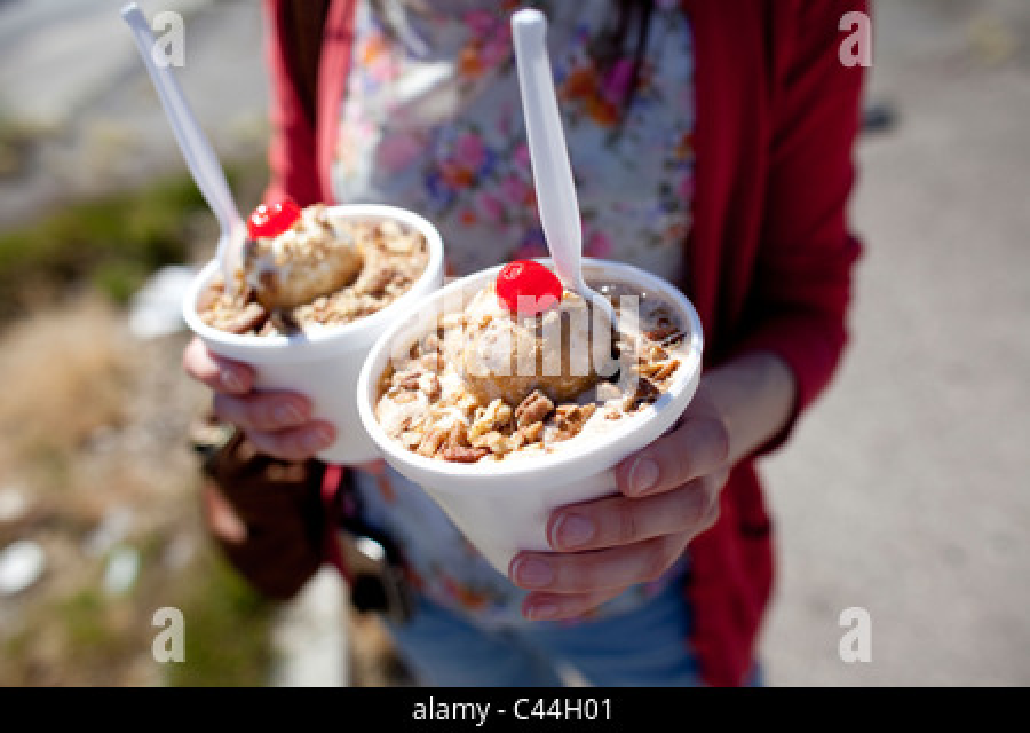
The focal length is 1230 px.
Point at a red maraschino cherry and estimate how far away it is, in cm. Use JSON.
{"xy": [527, 287], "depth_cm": 41.4}
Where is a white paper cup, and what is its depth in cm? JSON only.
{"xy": [527, 479], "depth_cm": 40.3}
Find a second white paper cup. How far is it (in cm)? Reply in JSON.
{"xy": [323, 347], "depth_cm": 47.3}
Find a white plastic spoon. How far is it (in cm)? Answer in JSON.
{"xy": [550, 156], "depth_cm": 39.0}
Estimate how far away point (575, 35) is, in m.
0.523
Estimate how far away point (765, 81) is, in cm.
49.7
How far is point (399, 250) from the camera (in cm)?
50.6
